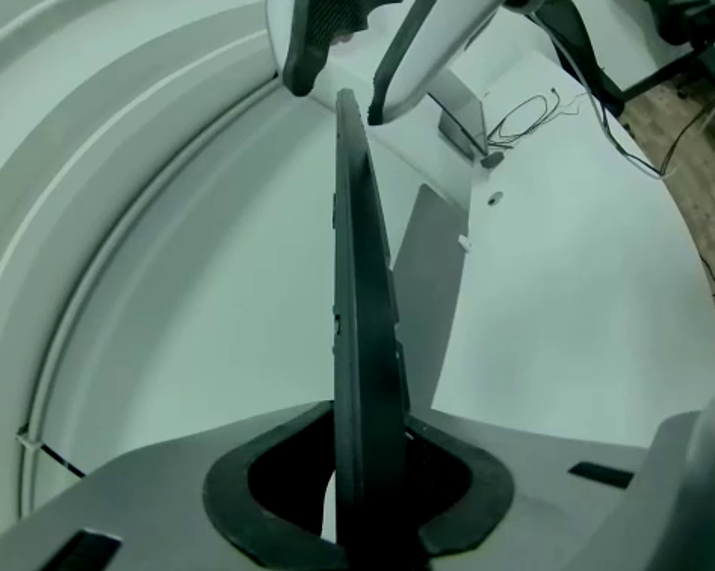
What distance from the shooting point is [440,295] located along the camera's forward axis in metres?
0.688

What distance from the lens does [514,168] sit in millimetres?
708

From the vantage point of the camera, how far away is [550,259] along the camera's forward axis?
475mm

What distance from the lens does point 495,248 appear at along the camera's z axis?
654 millimetres

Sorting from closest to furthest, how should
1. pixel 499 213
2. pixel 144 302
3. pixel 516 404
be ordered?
pixel 516 404 → pixel 144 302 → pixel 499 213

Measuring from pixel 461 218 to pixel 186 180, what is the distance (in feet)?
3.273

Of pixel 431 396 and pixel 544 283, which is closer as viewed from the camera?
pixel 544 283

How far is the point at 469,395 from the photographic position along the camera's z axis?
48.9 centimetres

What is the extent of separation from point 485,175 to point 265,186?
86.6cm

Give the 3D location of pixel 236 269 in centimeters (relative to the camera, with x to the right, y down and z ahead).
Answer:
(-38.3, -5.2, 67.0)

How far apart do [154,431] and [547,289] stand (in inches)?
43.82

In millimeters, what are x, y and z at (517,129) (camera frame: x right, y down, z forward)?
(680, -667, 753)

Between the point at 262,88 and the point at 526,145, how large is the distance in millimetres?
1137

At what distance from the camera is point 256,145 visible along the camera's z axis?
78.0 centimetres

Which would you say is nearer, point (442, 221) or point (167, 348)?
point (167, 348)

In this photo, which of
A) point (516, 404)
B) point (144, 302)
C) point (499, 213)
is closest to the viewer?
point (516, 404)

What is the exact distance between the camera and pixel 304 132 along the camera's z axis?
886 millimetres

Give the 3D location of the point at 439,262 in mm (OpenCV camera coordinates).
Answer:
(261, -76, 708)

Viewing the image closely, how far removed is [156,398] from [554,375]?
98.6cm

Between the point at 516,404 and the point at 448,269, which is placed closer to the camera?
the point at 516,404

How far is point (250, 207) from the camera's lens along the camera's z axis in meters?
0.725

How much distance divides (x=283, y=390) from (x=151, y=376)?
40.1 cm

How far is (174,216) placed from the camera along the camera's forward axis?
613 millimetres
